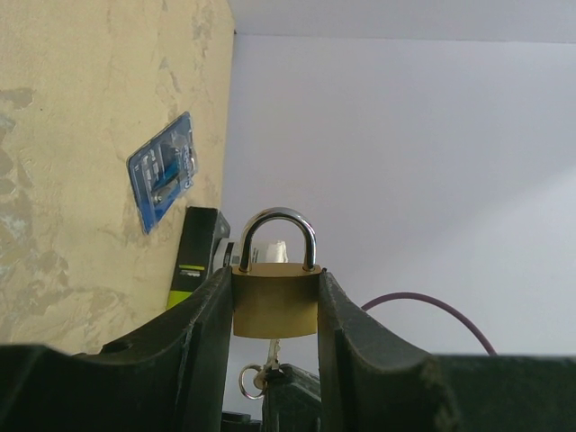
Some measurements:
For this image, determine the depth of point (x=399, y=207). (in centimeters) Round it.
80 centimeters from the camera.
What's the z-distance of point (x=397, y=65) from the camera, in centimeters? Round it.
Maybe 82 centimeters.
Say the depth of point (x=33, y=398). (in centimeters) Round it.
3 centimeters from the camera.
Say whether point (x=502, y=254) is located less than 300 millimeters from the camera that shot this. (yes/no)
No.
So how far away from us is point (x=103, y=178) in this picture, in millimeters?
The camera is 342 millimeters from point (x=103, y=178).
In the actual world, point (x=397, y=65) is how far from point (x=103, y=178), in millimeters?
About 717 millimeters.
